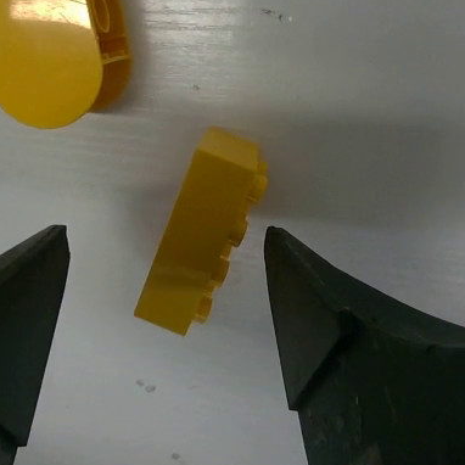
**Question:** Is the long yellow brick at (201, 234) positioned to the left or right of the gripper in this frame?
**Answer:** Looks like right.

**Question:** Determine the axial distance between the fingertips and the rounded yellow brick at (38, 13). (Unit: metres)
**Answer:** I'd say 0.041 metres.

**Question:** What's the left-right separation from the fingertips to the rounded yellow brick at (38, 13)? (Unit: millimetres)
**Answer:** My estimate is 36 millimetres to the left.

